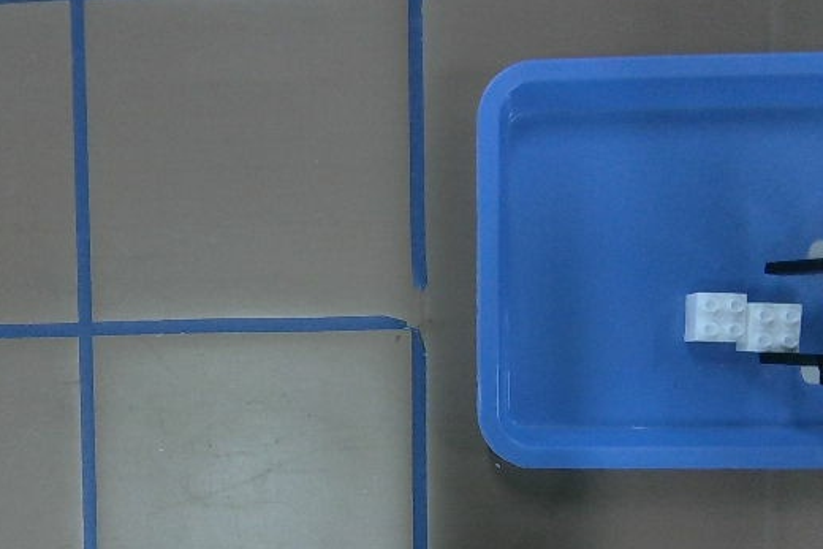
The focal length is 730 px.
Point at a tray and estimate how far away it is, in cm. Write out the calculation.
Pixel: (644, 184)
Edge pixels: (663, 57), (663, 467)
Size in the image = 467 - 57 = 410 px
Real size ≈ 26.4 cm
Distance from the camera = focal length * real size / size in the image = 730 * 26.4 / 410 = 47.0 cm
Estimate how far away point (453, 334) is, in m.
0.517
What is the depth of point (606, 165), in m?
0.505
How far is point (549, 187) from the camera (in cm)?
50.8
